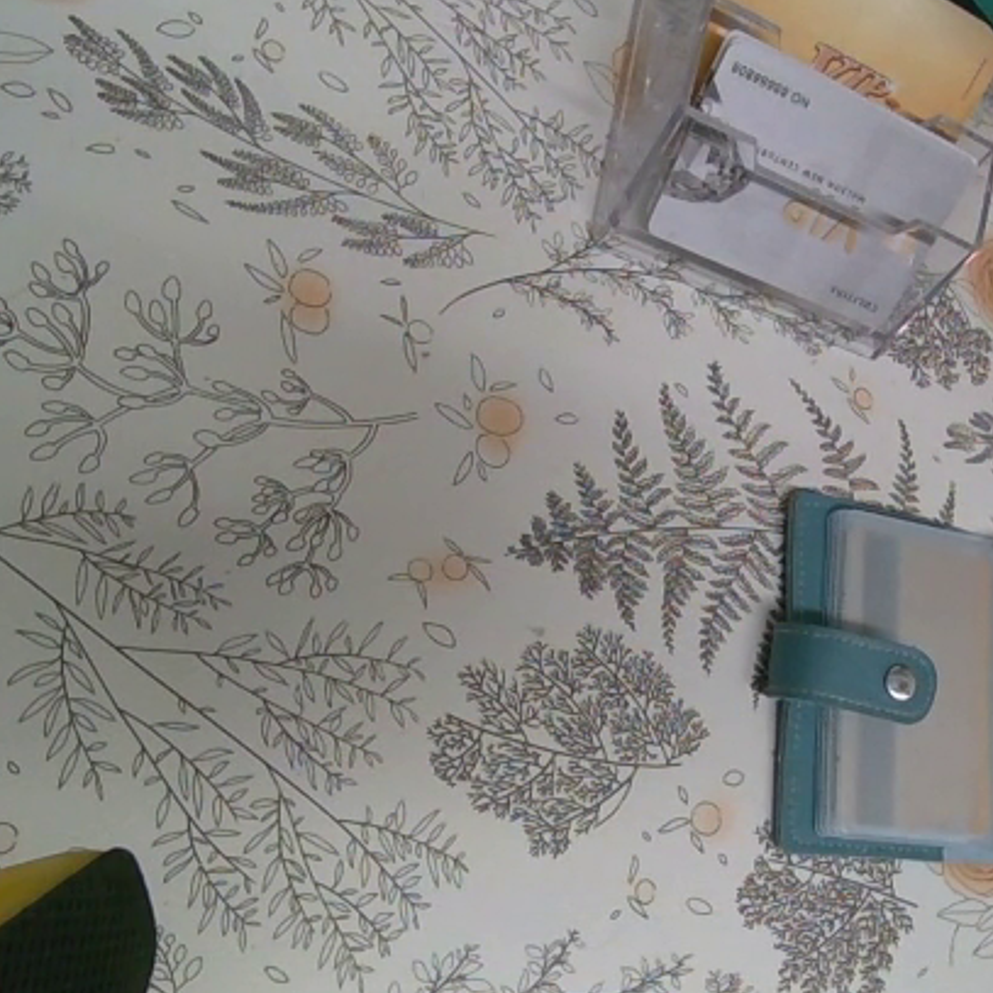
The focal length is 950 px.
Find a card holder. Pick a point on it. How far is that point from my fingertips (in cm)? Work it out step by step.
Where the fingertips would meet: at (609, 890), depth ≈ 9.4 cm
Card holder: at (982, 694), depth ≈ 28.9 cm
Forward = object depth - fingertip depth = 28.9 - 9.4 = 19.5 cm
Right of the fingertips ≈ 11.8 cm
Down from the fingertips ≈ 1.2 cm
Total distance = sqrt(forward^2 + right^2 + down^2) = sqrt(19.5^2 + 11.8^2 + 1.2^2) = 22.8 cm
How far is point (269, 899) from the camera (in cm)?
20.9
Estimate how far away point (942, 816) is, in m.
0.276
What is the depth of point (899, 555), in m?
0.289
